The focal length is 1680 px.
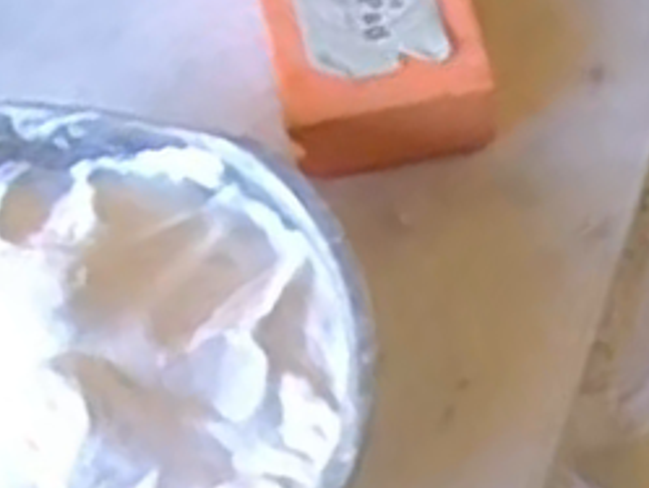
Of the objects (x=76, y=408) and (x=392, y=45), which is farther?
(x=392, y=45)

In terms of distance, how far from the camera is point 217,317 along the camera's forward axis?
0.403 meters

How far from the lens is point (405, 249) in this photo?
0.453 meters

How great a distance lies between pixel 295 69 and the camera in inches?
17.87

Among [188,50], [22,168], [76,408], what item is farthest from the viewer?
[188,50]

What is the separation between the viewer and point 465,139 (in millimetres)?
458

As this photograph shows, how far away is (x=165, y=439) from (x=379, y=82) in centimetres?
12.0

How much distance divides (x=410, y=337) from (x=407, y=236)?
0.096 feet

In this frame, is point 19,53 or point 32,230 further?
point 19,53

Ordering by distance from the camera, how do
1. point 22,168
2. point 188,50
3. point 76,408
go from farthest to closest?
1. point 188,50
2. point 22,168
3. point 76,408

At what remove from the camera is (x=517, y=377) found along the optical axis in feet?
1.432

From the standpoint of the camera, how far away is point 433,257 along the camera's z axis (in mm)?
452

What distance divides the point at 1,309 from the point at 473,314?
0.405 feet

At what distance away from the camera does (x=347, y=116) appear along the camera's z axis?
448 millimetres

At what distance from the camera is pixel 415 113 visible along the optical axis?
451 millimetres

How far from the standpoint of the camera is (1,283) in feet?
1.324

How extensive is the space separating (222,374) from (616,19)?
0.174 meters

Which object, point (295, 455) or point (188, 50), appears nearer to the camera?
point (295, 455)

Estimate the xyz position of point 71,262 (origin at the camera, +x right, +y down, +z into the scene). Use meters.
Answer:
(-0.060, 0.004, 0.401)

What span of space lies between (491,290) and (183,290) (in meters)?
0.089

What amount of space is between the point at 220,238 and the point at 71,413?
0.202 feet

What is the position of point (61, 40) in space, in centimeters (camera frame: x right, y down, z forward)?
(-7.8, -6.0, 50.0)

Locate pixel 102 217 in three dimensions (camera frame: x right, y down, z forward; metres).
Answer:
(-0.054, -0.006, 0.416)
